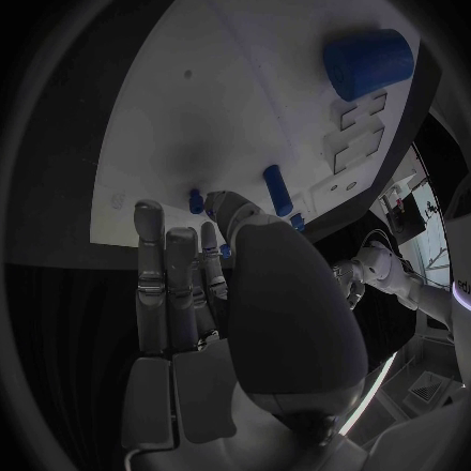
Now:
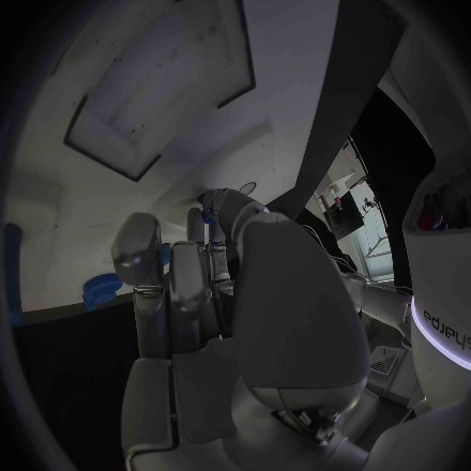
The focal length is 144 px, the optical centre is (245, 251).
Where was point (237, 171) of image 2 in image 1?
[351, 176]
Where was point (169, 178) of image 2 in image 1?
[327, 175]
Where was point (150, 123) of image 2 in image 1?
[349, 158]
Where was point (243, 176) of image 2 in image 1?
[352, 178]
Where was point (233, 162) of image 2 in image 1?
[352, 171]
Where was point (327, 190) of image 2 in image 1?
[389, 190]
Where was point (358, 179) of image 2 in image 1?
[419, 180]
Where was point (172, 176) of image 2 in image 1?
[328, 174]
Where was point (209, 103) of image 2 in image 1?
[363, 154]
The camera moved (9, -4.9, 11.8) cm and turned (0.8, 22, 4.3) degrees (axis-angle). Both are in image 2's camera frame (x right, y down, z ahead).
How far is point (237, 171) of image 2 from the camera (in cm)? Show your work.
Same point in image 1: (351, 176)
Lens distortion: too large to triangulate
Estimated depth ≈ 11.9 cm
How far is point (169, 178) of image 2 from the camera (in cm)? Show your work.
Same point in image 1: (327, 175)
Lens distortion: too large to triangulate
Estimated depth ≈ 9.0 cm
